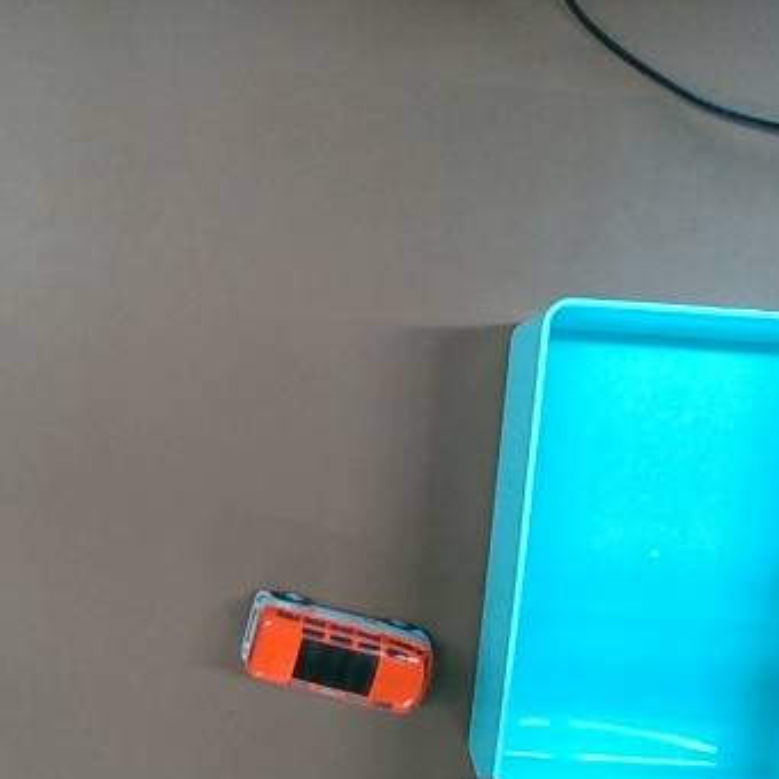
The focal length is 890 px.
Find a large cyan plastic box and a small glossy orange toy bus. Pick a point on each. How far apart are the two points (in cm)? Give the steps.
Large cyan plastic box: at (727, 484), depth ≈ 58.4 cm
Small glossy orange toy bus: at (305, 644), depth ≈ 55.5 cm
Gap in the image plane ≈ 29.8 cm
Depth gap = 58.4 - 55.5 = 2.9 cm
Distance = √(gap in the image plane² + depth gap²) = √(29.8² + 2.9²) = 29.9 cm
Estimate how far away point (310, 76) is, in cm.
55.7
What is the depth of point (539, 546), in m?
0.593
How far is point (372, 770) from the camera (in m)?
0.623
